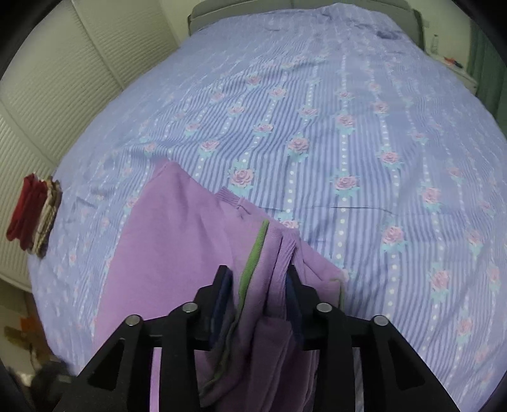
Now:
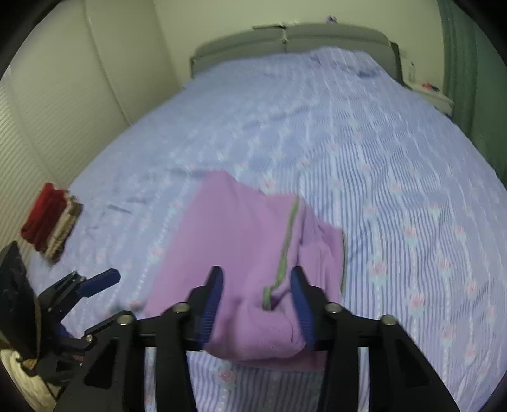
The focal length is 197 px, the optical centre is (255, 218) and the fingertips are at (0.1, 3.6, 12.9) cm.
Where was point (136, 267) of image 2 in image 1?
[96, 278]
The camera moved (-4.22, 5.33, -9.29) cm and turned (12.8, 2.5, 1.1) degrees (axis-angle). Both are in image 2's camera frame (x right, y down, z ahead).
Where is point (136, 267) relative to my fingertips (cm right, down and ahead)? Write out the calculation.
Same point in image 1: (96, 278)
Lens distortion: too large to triangulate
Depth ≈ 25.0 cm
Right of the camera ≈ -17.9 cm
Down from the camera ≈ 7.3 cm
Offset = (right, down, depth) − fingertips = (-17.9, 7.3, 25.0) − (0.1, 3.6, 12.9) = (-18.0, 3.7, 12.1) cm
If I closed now, would that point be between the fingertips? no
